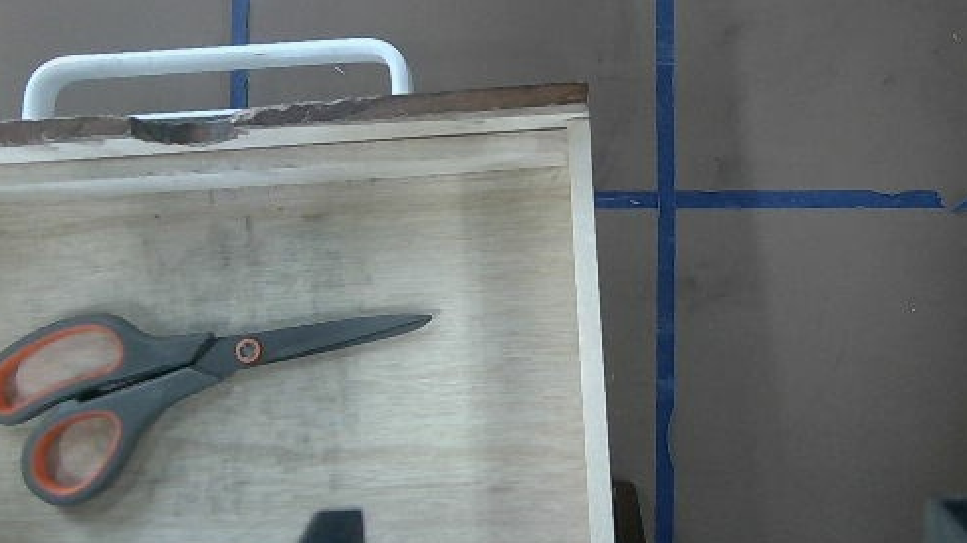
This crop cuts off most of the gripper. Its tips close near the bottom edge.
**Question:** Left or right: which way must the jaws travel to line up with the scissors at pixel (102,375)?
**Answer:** Left

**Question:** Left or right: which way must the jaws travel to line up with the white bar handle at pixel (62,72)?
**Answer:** Left

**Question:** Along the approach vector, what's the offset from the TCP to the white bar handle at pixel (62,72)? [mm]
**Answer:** Approximately 236 millimeters

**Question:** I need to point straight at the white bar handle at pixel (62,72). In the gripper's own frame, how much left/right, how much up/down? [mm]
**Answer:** 230 millimeters to the left and 83 millimeters up

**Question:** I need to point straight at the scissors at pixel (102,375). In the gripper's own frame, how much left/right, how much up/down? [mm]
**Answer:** 215 millimeters to the left and 46 millimeters down

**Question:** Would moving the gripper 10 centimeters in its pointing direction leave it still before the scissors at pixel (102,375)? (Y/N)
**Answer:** Y

